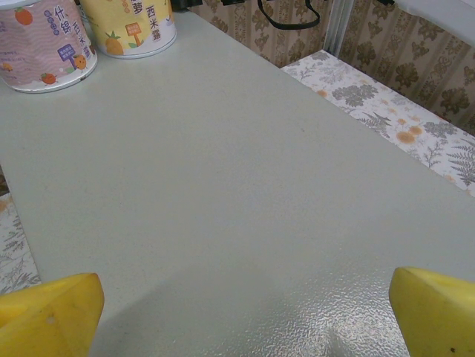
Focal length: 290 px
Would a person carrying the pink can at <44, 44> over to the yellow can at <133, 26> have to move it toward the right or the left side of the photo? right
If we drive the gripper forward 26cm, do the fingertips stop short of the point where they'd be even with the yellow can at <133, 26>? no
